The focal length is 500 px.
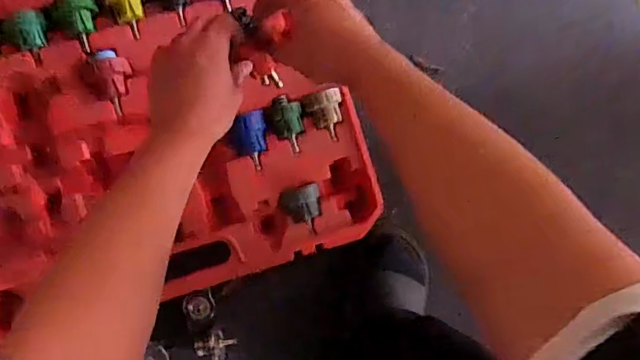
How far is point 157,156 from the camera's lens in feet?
1.21

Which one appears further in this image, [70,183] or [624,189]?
[624,189]

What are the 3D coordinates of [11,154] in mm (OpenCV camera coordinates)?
(-415, -34, 634)

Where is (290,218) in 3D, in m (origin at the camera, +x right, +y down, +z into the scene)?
(-0.045, 0.056, 0.702)

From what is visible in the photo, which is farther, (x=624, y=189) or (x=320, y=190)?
(x=624, y=189)

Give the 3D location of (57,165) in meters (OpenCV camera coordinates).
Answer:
(-0.360, -0.018, 0.650)

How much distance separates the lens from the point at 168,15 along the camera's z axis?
686 millimetres

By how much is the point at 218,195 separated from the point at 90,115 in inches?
8.00

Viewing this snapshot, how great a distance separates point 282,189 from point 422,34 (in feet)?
1.17

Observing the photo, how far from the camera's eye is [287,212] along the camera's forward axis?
0.70 metres

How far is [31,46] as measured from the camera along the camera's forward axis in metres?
0.65

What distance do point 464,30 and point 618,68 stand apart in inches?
10.82

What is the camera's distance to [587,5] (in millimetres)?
930

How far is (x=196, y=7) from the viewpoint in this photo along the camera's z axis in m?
0.70

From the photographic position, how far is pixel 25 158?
640mm

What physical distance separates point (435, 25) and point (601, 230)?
2.103 ft

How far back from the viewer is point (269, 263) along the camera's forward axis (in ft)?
2.26

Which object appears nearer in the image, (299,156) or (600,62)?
(299,156)

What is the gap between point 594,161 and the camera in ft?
3.17

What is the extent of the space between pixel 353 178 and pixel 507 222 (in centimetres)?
44.0

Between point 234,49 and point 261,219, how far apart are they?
0.29 m
